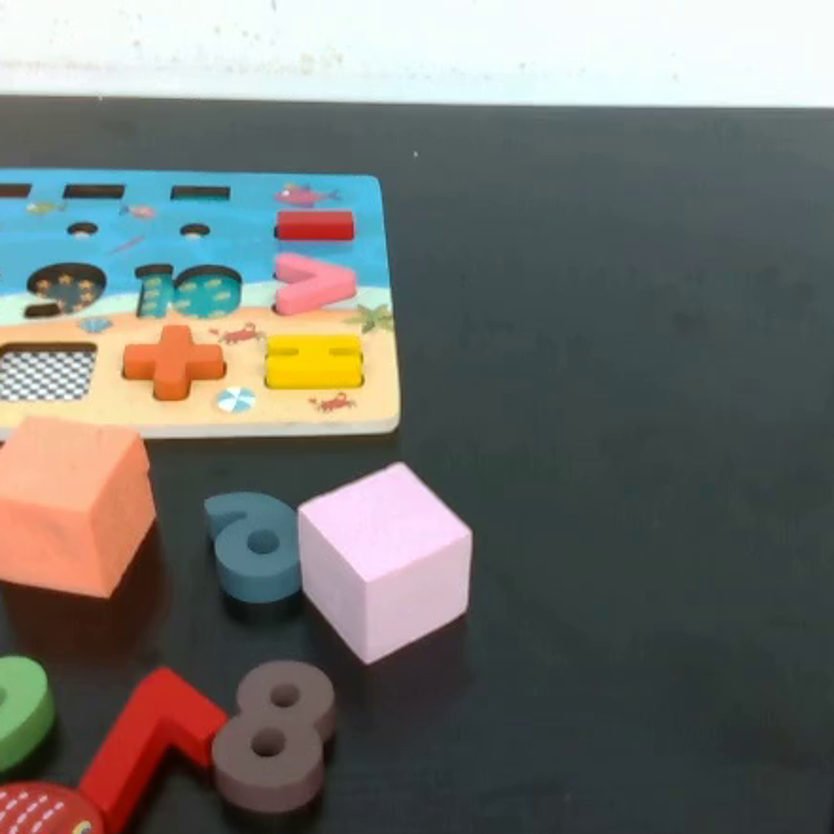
Compared to 10 centimetres, is the lilac cube wider? True or false?
False
How far back from the lens is the lilac cube?
About 33.2 centimetres
